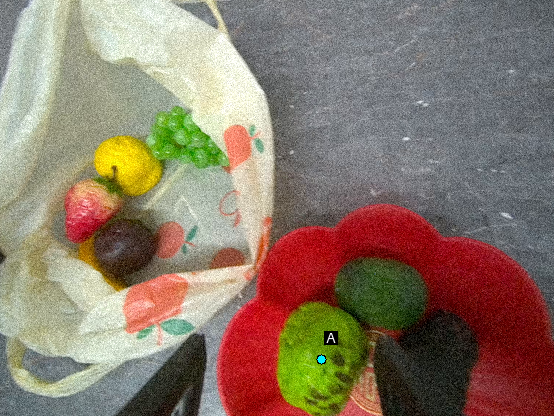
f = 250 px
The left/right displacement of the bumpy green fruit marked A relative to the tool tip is 0.9 in to the right.
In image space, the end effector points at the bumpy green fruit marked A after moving down.
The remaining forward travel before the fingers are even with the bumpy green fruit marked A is 1.7 in.
